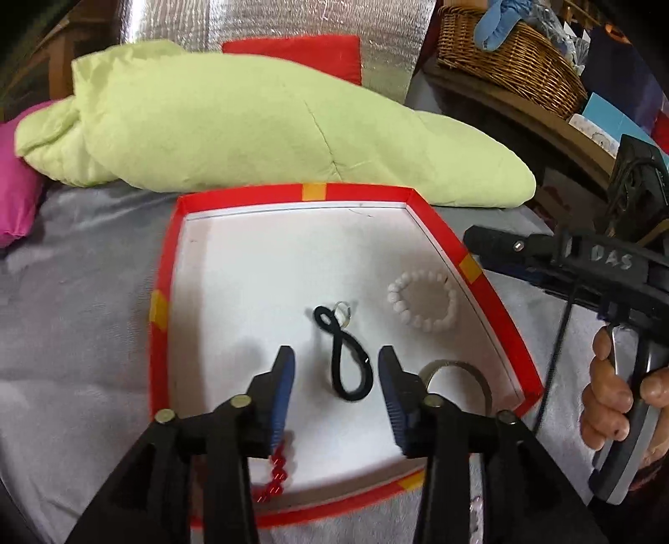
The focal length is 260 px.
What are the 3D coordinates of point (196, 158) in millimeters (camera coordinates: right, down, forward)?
(-140, -131, 210)

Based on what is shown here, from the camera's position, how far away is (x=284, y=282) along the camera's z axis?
20.1cm

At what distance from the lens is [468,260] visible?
225mm

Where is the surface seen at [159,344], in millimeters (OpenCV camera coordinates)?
(-113, 37, 136)

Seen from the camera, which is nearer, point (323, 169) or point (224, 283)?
point (224, 283)

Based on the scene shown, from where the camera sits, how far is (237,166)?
0.233 m

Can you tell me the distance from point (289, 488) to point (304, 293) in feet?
0.459

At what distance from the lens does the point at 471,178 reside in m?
0.308

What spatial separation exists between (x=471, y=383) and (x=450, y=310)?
0.067m

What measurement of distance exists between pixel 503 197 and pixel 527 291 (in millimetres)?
179

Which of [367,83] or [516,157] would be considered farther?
[367,83]

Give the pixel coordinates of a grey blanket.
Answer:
[75, 335]

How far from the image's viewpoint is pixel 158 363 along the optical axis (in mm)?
128

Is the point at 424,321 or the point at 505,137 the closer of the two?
the point at 424,321

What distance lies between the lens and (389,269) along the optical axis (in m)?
0.229

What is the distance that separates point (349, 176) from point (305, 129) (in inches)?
3.02

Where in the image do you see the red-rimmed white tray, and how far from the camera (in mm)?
(490,295), 202 mm

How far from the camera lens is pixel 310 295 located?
19.7 centimetres

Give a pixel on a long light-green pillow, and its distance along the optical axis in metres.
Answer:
(259, 138), 0.219 metres

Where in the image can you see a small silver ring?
[343, 312]

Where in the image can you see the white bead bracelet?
[422,301]

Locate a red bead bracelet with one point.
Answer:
(278,469)

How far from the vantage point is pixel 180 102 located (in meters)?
0.167
